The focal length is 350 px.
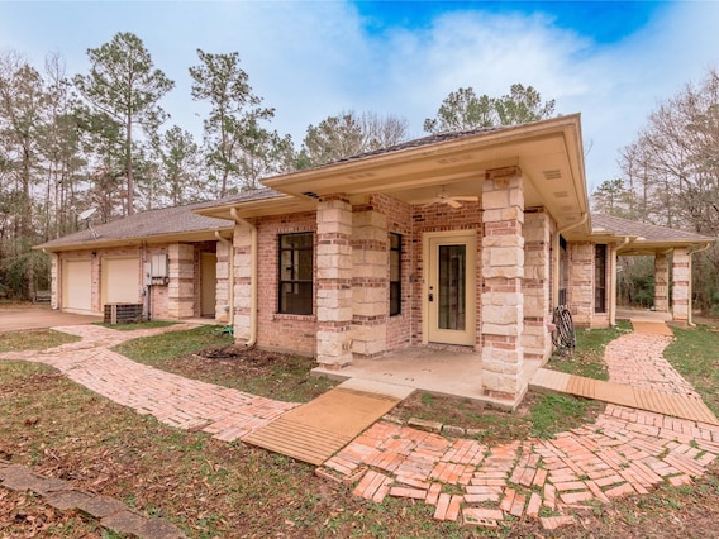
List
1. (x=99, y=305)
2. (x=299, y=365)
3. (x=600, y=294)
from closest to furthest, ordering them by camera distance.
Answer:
1. (x=299, y=365)
2. (x=600, y=294)
3. (x=99, y=305)

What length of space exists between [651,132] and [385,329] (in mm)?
17296

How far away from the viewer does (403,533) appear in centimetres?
206

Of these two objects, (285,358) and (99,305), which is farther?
(99,305)

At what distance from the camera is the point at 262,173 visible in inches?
851

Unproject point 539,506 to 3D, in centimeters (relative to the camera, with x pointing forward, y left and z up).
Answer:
(224, -117, -154)

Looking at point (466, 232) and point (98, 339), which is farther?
point (98, 339)

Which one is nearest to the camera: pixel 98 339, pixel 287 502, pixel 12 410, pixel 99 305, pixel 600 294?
pixel 287 502

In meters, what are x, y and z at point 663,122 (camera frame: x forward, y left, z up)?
(14.52, -12.94, 6.26)

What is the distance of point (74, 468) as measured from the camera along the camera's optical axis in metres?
2.86

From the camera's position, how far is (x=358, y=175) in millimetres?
4331

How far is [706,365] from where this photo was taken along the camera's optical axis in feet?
19.1

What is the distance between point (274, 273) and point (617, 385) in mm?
5630

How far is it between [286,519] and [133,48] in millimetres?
23090

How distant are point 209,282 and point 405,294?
8.40 meters

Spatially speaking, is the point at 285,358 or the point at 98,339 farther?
the point at 98,339

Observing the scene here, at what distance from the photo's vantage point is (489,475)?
2.61 meters

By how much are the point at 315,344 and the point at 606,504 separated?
4581mm

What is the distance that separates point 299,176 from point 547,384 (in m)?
4.19

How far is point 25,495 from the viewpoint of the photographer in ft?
8.22

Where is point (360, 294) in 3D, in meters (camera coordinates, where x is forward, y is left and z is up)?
(5.44, -0.02, -0.38)

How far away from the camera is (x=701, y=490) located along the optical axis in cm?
238

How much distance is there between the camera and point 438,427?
3353 mm
